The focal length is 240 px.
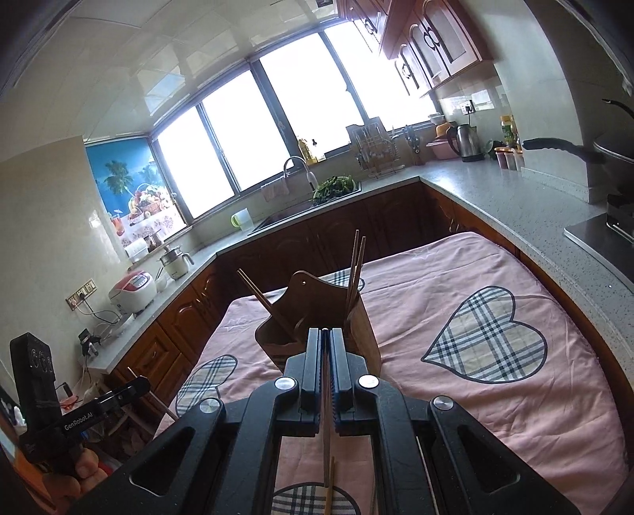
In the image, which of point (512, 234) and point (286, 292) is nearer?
point (286, 292)

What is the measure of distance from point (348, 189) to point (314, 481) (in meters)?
1.50

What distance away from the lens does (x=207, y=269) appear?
1.50 m

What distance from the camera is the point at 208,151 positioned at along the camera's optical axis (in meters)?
1.97

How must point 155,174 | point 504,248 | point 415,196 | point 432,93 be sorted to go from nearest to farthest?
1. point 504,248
2. point 415,196
3. point 432,93
4. point 155,174

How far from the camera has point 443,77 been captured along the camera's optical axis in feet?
2.54

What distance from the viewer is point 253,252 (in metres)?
1.57

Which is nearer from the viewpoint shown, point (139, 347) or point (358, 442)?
point (358, 442)

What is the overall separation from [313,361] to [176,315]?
1346 mm

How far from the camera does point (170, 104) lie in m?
1.63

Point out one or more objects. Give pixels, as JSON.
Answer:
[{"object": "chopstick", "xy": [326, 432]}]

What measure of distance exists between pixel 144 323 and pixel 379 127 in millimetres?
1861

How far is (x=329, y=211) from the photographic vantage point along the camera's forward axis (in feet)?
4.54

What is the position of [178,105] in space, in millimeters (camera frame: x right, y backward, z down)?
(-1441, -1694, -1664)

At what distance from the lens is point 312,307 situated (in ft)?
1.14

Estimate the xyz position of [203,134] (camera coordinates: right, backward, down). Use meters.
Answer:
(-1.150, -1.886, -1.334)

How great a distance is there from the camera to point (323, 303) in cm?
33.8

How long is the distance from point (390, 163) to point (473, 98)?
2.543 ft
